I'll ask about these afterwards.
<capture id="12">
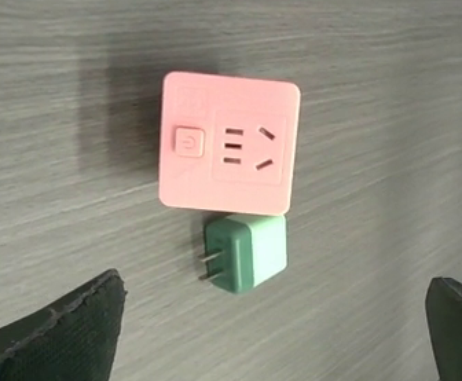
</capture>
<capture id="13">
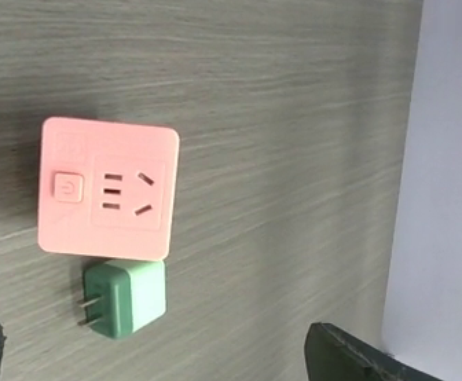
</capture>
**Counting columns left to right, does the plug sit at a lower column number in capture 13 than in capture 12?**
yes

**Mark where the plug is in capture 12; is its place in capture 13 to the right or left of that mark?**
left

